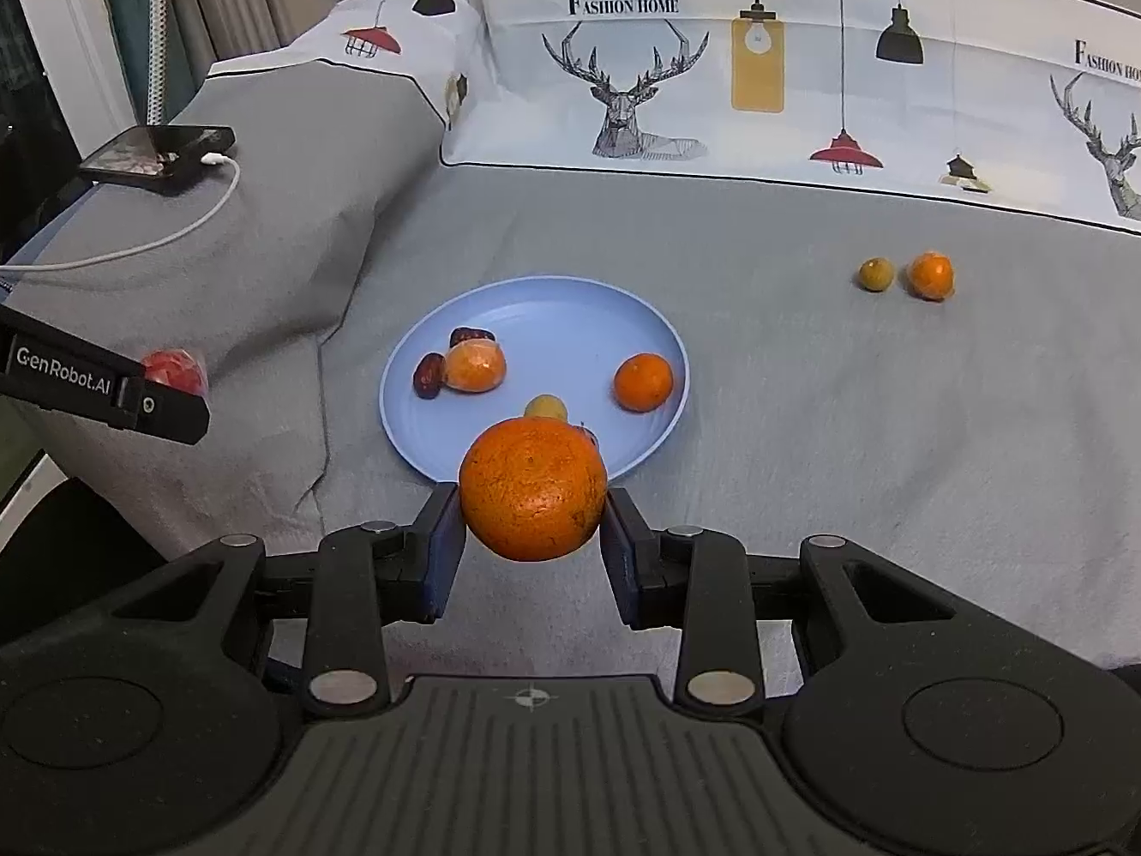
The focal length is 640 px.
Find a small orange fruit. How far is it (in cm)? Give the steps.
Location: (475, 366)
Edge pixels: (444, 365), (506, 365)
Size in pixels = 506 - 444 = 62 px
Real size ~ 4.0 cm
Depth = focal length * real size / size in pixels = 640 * 4.0 / 62 = 41.3 cm
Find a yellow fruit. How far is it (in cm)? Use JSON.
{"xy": [874, 277], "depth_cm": 44.7}
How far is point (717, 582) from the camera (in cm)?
8.1
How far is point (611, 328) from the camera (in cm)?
45.1
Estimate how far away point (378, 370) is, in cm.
45.8
